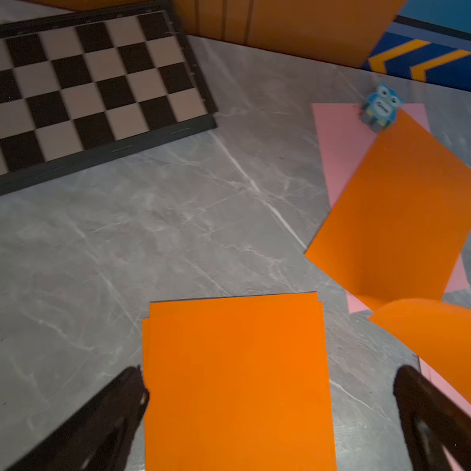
Does moving the owl eraser to the image centre require decreasing its x-coordinate?
yes

If this photo were flipped top to bottom, which half would the chessboard at pixel <53, 102> appear in, left or right?
left

